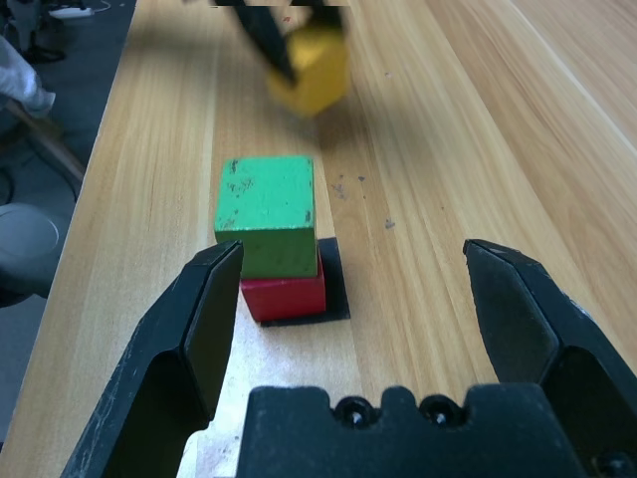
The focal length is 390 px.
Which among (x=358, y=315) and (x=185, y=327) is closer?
(x=185, y=327)

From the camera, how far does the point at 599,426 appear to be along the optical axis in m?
0.07

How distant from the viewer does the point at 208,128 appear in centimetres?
30.0

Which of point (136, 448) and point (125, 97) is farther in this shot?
point (125, 97)

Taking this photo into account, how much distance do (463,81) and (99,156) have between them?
29.7 cm

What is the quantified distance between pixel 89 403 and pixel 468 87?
34.4cm

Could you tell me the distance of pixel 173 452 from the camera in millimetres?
81

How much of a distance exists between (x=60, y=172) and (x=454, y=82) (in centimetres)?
143.1

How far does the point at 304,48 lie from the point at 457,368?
20.2cm

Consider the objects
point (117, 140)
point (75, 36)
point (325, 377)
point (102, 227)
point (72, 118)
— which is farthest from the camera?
point (75, 36)

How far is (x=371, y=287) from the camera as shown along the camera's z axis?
220 millimetres

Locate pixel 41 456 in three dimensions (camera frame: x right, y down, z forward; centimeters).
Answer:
(-12.2, 9.8, 17.4)

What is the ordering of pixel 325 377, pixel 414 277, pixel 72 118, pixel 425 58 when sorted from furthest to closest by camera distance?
pixel 72 118 → pixel 425 58 → pixel 414 277 → pixel 325 377

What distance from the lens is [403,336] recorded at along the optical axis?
20.3 cm

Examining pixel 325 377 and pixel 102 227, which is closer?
pixel 325 377

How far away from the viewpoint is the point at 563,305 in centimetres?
8.6

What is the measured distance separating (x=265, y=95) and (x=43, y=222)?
0.900 feet

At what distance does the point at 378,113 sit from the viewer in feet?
1.01

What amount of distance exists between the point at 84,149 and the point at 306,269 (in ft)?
4.96

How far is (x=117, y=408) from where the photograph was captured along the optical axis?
67 mm

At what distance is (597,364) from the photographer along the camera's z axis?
7.3 cm

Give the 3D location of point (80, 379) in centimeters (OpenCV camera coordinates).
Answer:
(-11.7, 7.0, 19.4)

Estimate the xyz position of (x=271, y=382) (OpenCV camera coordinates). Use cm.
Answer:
(-2.1, 7.0, 19.1)
